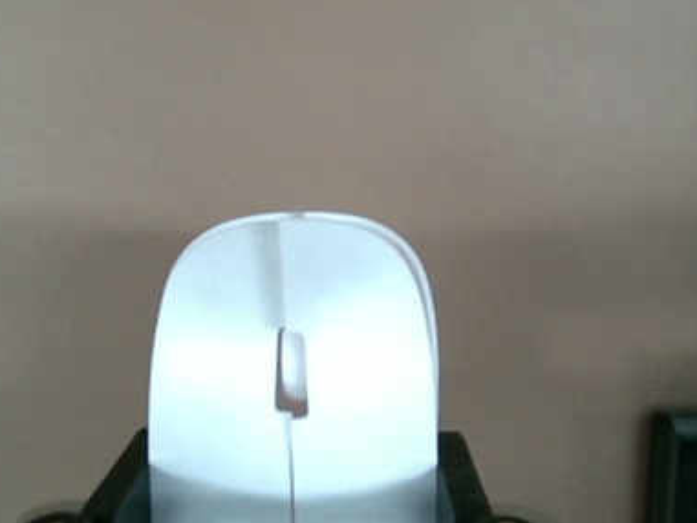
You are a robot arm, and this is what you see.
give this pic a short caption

white computer mouse against a plain beige-brown background

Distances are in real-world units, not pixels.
What's the distance between the spot at (666, 395) and the spot at (209, 222)?

161 millimetres

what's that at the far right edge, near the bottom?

it's a dark, boxy object that's partly cut off by the edge of the picture.

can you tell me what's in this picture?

a white computer mouse with a scroll wheel sits at the bottom centre with black gripper parts on either side, in front of a plain brownish surface, and part of a dark object shows at the lower right.

Camera-to-spot at (209, 222) range?

225 millimetres

How far off is the mouse at pixel (293, 419) from the spot at (511, 410)?

120 millimetres

I need to know: is the mouse at pixel (293, 419) over 300 millimetres from the camera?

No

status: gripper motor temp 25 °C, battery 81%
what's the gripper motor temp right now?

25 °C

